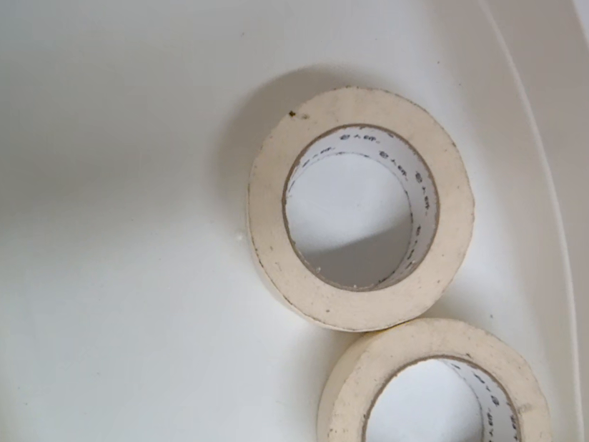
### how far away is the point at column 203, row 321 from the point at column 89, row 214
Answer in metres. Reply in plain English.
About 0.084 m, straight-line.

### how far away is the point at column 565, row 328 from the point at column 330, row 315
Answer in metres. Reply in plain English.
About 0.125 m, straight-line.

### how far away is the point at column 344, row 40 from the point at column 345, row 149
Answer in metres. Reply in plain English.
About 0.062 m, straight-line.

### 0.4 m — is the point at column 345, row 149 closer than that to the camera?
Yes.

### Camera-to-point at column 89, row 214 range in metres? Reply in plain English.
It's roughly 0.265 m from the lens.

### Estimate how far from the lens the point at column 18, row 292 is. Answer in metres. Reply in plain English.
0.255 m or so.

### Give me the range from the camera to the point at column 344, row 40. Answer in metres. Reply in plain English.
The point at column 344, row 40 sits about 0.295 m away.

